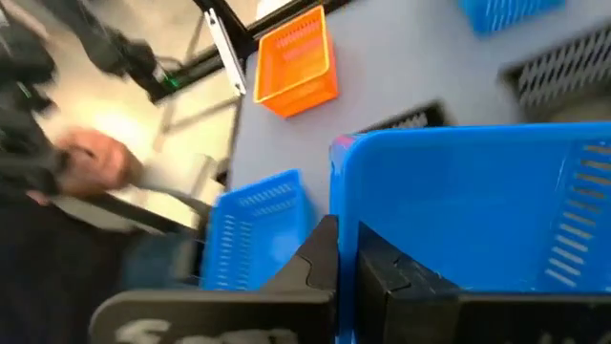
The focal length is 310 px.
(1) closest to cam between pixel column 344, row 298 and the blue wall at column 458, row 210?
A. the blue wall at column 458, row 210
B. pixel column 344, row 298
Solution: B.
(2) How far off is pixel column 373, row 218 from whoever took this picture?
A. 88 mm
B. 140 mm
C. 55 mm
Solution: B.
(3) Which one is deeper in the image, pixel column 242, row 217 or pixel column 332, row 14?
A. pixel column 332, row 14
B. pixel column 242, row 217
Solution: A.
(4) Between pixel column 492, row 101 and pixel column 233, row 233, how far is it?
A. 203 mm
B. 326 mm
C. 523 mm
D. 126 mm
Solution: B.
